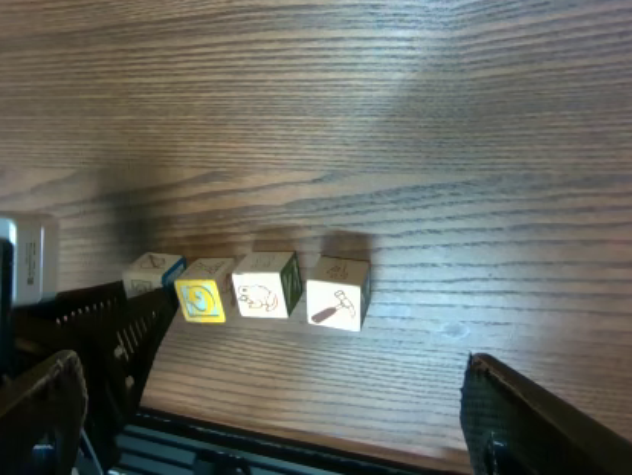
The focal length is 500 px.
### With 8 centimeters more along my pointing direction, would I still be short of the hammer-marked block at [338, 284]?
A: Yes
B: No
A

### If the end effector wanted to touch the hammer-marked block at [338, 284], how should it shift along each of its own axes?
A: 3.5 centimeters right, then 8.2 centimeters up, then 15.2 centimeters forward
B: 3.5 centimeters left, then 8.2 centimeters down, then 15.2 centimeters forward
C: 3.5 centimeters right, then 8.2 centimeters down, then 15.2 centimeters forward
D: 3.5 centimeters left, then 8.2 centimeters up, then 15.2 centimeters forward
C

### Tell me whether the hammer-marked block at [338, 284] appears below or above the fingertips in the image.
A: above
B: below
A

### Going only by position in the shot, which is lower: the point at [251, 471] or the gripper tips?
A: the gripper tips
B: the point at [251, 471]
B

